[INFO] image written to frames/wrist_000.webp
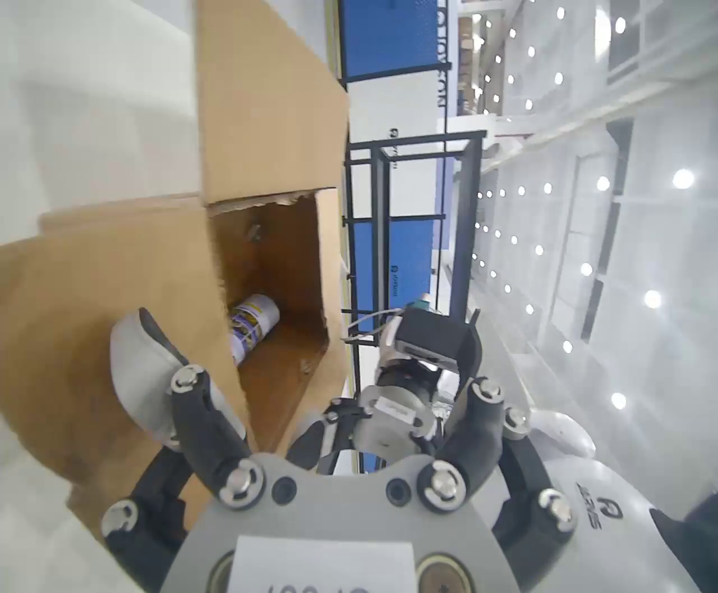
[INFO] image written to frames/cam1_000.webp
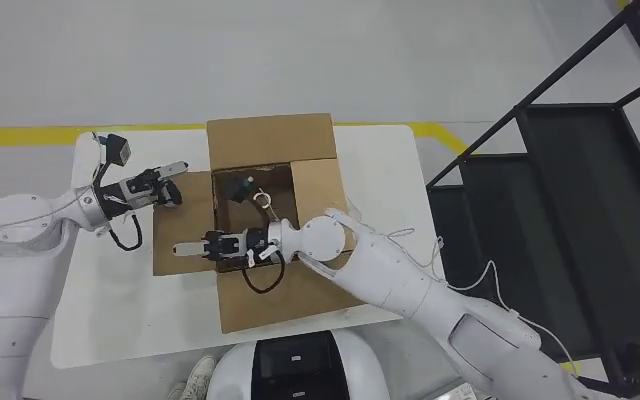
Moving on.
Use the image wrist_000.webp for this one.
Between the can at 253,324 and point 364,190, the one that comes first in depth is the can at 253,324.
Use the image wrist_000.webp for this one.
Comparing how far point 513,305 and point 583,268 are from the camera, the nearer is point 583,268.
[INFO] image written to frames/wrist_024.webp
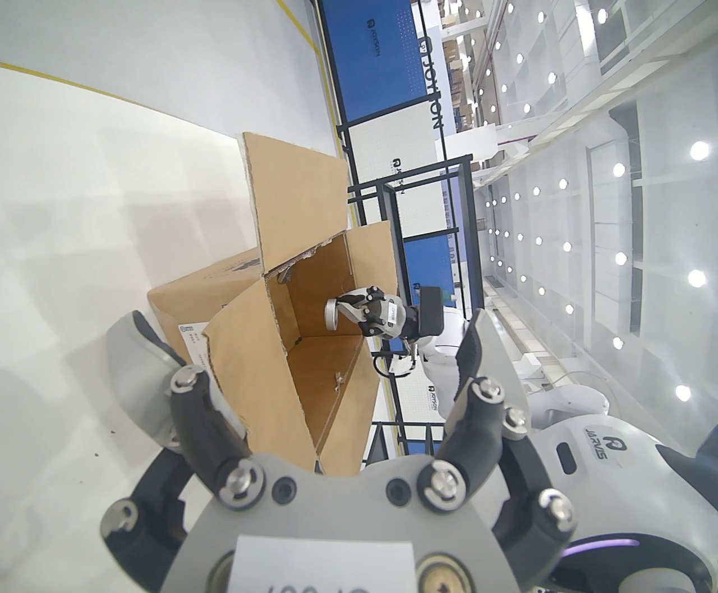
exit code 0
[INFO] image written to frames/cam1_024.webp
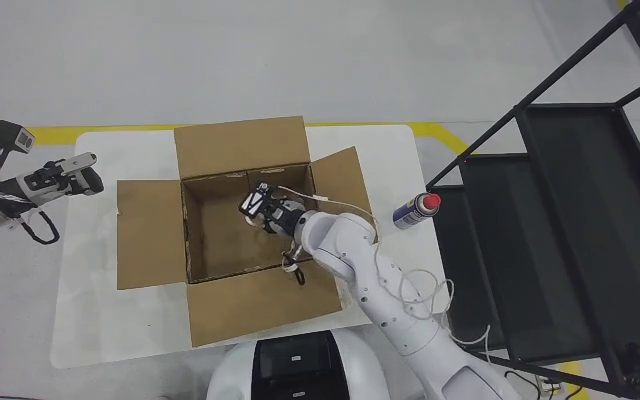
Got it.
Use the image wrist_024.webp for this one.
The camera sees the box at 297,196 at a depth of 0.28 metres.
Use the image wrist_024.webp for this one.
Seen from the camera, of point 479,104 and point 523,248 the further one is point 523,248.
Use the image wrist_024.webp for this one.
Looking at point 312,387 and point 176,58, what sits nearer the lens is point 312,387.
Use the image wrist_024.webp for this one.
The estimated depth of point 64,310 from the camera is 0.23 metres.
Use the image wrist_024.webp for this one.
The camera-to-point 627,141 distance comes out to 3.15 metres.
